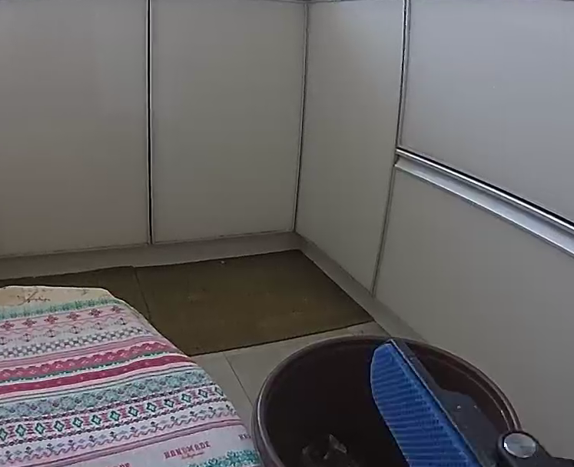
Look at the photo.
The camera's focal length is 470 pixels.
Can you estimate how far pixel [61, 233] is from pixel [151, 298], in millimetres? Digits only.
272
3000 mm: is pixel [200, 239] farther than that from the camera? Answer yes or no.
No.
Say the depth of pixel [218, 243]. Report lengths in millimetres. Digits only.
1259
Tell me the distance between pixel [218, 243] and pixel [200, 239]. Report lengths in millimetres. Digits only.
57
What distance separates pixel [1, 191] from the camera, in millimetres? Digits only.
939
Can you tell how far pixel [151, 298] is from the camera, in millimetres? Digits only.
1076
